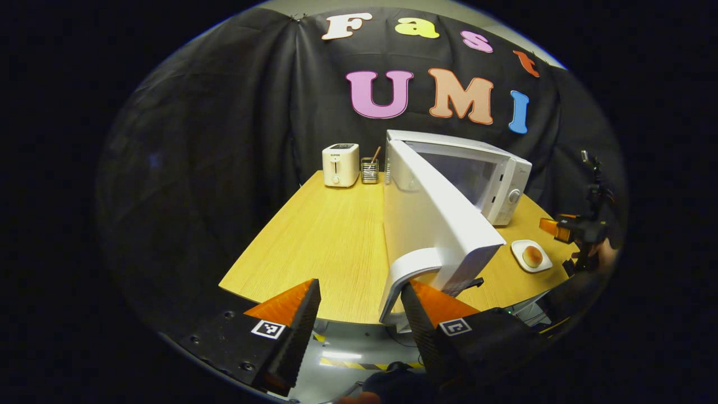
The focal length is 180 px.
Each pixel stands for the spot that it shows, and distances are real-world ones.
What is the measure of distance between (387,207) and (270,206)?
0.601 m

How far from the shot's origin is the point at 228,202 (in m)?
0.503

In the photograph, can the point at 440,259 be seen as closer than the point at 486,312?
No

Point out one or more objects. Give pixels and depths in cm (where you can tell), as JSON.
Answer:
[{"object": "doughnut", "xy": [532, 256]}, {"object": "small utensil holder", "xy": [368, 170], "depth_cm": 70.3}, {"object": "wooden table", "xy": [326, 240], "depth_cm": 40.6}, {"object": "white toaster", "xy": [340, 164], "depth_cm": 61.7}, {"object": "white microwave", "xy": [507, 169], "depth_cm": 34.7}]

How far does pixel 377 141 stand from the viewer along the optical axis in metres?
0.796

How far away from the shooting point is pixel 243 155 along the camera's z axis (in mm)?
536

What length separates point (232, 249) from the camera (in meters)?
0.523

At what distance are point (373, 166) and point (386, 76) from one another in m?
0.506

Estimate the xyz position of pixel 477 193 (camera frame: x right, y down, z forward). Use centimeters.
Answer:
(37.4, -4.4, 47.8)

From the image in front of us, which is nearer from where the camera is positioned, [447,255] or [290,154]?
[447,255]

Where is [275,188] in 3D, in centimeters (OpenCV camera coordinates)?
(-39.2, -9.0, 77.4)

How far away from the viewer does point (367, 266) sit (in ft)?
1.113

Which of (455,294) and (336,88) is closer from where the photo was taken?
(455,294)

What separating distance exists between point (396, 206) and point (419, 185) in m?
0.124

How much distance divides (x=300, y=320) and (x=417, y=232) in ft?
0.449

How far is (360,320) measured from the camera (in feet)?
0.745

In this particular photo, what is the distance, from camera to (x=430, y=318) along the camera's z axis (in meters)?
0.076

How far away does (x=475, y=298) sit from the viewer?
0.241 m
